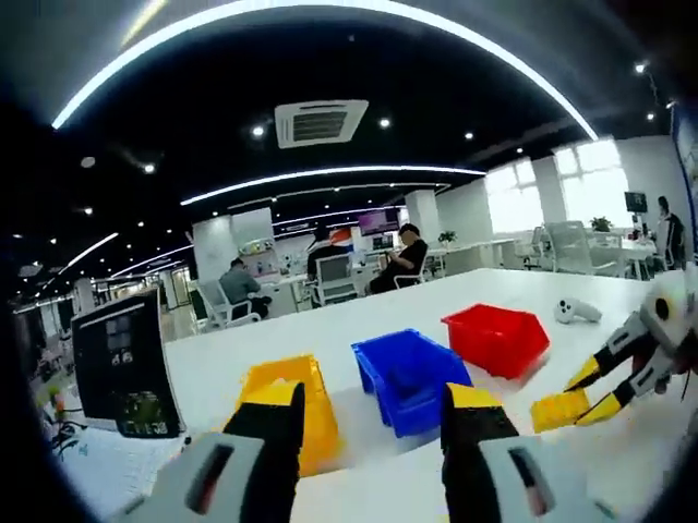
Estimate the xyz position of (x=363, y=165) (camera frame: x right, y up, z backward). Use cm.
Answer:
(-4.6, 219.7, -389.8)

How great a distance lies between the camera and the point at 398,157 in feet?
12.62

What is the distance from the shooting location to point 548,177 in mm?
3264

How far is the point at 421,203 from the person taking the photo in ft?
18.88

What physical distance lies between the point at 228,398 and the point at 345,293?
2437mm

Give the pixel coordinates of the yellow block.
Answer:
(557, 411)

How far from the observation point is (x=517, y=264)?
3858 millimetres

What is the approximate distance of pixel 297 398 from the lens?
0.10 metres

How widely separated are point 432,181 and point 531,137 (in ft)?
9.47

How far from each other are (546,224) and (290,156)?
11.230 feet

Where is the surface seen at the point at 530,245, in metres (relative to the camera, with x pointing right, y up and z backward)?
(3.064, 0.692, -3.458)

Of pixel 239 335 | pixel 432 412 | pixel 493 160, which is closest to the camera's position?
pixel 432 412

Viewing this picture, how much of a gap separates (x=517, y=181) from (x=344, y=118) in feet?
13.74

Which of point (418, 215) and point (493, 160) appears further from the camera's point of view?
point (418, 215)

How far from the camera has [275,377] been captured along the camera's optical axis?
334 mm

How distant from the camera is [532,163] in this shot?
3.51m

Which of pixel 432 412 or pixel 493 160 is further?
pixel 493 160

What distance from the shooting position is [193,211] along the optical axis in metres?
3.75
